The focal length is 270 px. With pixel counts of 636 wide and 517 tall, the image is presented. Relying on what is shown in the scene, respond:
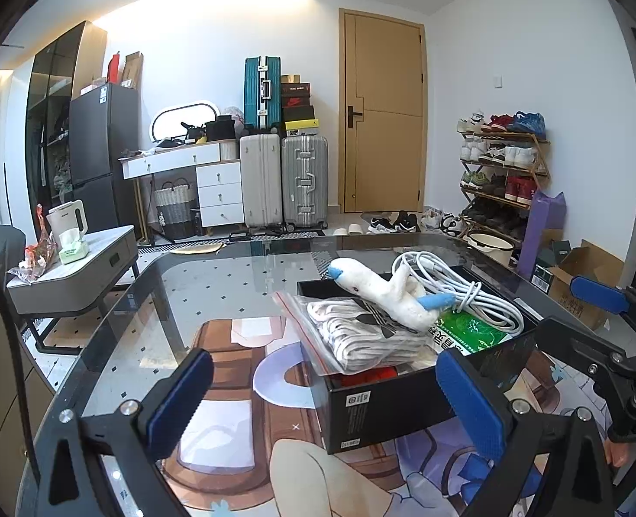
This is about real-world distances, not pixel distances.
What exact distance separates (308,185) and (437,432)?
189.8 cm

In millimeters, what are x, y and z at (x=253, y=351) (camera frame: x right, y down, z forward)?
(-64, 90, 244)

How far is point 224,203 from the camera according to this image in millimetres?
1912

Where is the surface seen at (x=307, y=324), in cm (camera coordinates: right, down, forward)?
(-0.6, 4.0, 15.8)

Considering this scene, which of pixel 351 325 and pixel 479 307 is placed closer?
pixel 351 325

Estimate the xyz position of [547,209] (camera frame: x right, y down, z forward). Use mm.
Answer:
(1195, -278, 996)

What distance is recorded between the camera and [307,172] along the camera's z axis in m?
1.89

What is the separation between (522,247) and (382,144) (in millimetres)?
1664

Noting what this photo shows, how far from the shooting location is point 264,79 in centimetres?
160.8

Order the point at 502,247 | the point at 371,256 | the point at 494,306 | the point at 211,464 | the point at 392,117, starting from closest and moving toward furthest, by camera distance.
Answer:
the point at 211,464, the point at 494,306, the point at 371,256, the point at 502,247, the point at 392,117

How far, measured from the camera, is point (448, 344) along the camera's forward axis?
7.27 inches

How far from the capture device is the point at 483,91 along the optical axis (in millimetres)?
1499

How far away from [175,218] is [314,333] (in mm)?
2133

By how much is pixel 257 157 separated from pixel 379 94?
1.37m

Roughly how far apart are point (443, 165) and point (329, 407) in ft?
8.60

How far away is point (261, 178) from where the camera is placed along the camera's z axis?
187.0 cm

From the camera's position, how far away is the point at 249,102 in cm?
166.5

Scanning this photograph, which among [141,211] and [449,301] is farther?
[141,211]

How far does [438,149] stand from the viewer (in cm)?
227.6

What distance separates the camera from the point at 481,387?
0.227ft

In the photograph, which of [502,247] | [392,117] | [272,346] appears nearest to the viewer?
[272,346]

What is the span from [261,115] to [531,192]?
1.85 meters

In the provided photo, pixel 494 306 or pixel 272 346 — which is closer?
pixel 494 306
